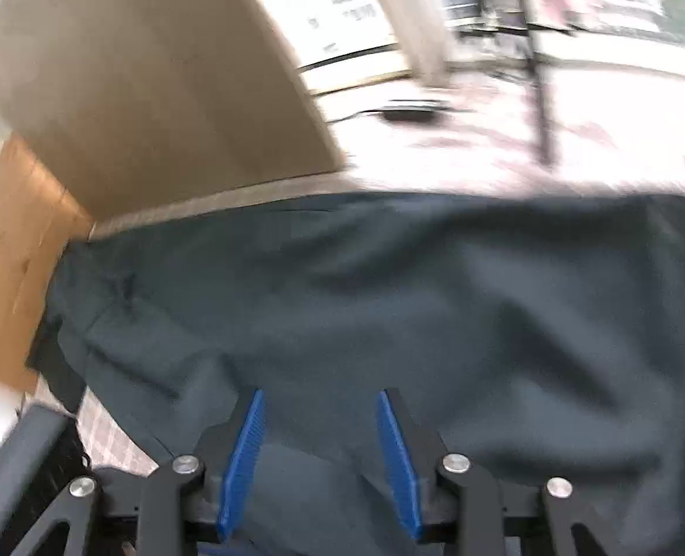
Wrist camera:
[INFO] farther from lens, the spot at pixel (313, 326) or the spot at pixel (288, 514): spot at pixel (313, 326)
[INFO] estimated depth of the spot at pixel (600, 228) (mm): 184
[INFO] distance from the spot at pixel (492, 454) to the spot at pixel (600, 228) (mm): 152
[INFO] the spot at pixel (120, 457) range from camera (mm): 285
[INFO] the spot at pixel (368, 517) depth (mm): 168
